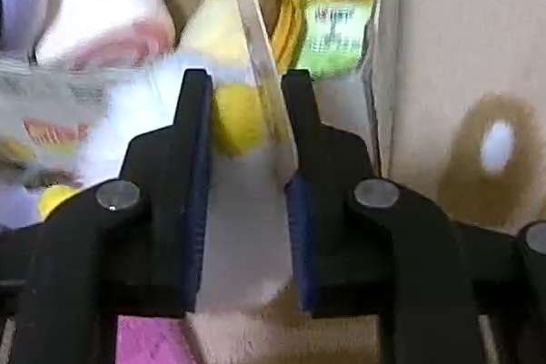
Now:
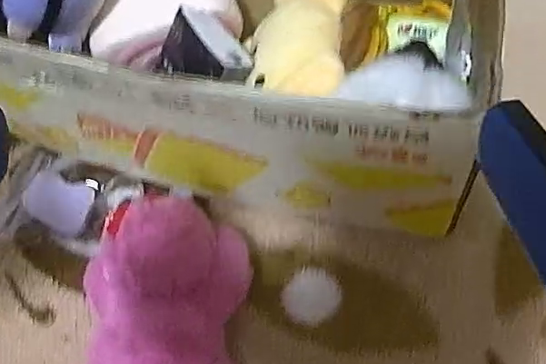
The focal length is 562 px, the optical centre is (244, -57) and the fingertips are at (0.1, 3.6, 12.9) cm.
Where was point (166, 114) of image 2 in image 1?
[90, 109]
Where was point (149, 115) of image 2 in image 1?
[78, 112]
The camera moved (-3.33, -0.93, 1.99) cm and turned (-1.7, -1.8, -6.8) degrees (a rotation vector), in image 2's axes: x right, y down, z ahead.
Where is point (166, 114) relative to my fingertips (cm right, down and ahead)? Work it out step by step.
In image 1: (90, 109)
Lens distortion: too large to triangulate
Depth by eye ≈ 19.3 cm
Right of the camera ≈ -2.8 cm
Down from the camera ≈ 6.1 cm
Offset = (right, down, depth) − fingertips = (-2.8, 6.1, 19.3) − (0.1, 3.6, 12.9) = (-2.9, 2.5, 6.4) cm
Between the fingers? no
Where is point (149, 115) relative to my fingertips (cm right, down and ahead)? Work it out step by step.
In image 1: (78, 112)
Lens distortion: too large to triangulate
Depth by eye ≈ 19.9 cm
Right of the camera ≈ -3.5 cm
Down from the camera ≈ 6.4 cm
Offset = (right, down, depth) − fingertips = (-3.5, 6.4, 19.9) − (0.1, 3.6, 12.9) = (-3.6, 2.8, 7.0) cm
Between the fingers? no
